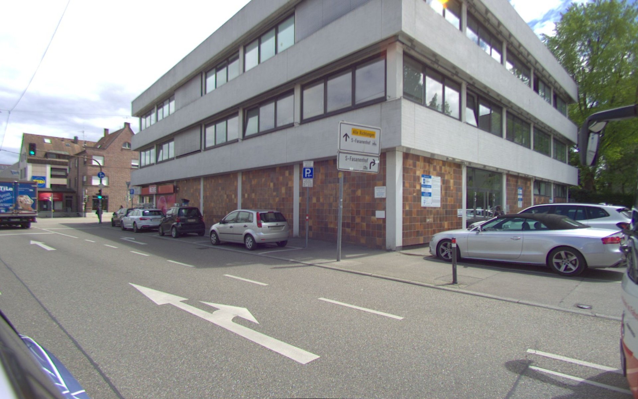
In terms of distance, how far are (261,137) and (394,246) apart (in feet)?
31.7

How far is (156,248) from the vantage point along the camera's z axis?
43.2ft

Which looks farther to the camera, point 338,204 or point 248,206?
point 248,206

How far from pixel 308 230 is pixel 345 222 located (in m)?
2.31

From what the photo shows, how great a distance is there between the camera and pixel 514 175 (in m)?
19.7

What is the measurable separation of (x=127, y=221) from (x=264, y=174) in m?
10.3

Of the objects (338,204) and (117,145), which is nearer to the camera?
(338,204)

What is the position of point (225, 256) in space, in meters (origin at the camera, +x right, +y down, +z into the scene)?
(-2.95, 1.86, 11.00)

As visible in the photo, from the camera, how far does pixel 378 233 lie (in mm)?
11870

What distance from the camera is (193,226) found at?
16.9 metres

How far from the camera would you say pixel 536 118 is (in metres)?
20.9

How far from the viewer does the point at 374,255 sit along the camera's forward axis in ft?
35.2

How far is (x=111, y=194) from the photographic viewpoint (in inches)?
2005

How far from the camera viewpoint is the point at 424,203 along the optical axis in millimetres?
12570

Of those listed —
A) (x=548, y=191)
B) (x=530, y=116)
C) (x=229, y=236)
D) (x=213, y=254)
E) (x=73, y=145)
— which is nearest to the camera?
(x=213, y=254)

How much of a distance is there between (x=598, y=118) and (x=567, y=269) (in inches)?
1322

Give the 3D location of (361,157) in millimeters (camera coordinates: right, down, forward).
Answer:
(1379, -1141, 9574)

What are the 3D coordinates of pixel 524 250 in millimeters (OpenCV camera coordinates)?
(5075, 1216, 7976)

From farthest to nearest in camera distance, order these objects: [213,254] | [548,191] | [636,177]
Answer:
1. [636,177]
2. [548,191]
3. [213,254]

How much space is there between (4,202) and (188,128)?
12.2m

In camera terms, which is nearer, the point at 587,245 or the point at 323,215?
the point at 587,245

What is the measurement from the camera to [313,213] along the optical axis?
14.5 metres

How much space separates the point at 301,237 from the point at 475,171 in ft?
29.5
